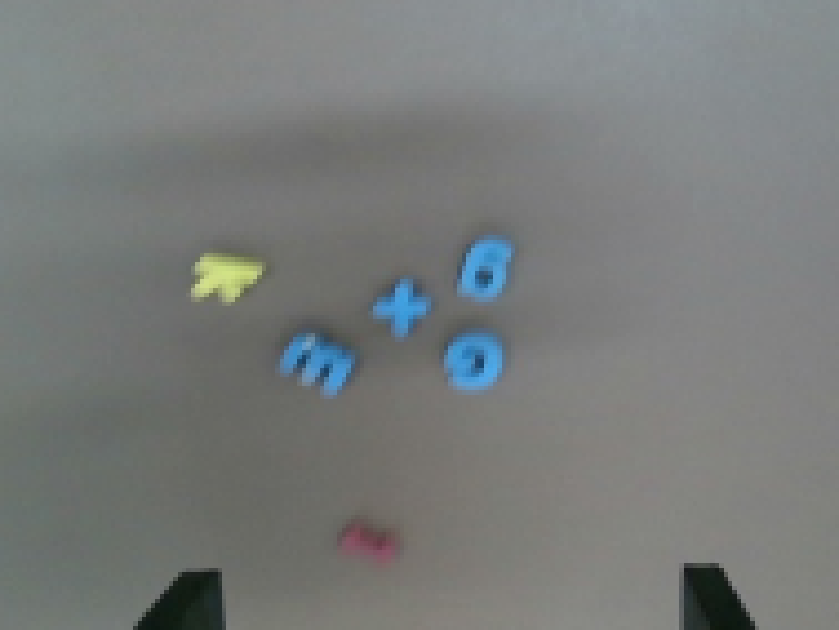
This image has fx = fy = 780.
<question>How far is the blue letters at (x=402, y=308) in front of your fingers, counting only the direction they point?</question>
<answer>Approx. 0.270 m.</answer>
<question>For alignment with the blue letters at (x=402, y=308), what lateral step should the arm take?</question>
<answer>Left: 0.043 m.</answer>
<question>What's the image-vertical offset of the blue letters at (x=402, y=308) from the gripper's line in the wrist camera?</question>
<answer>Up: 0.024 m.</answer>
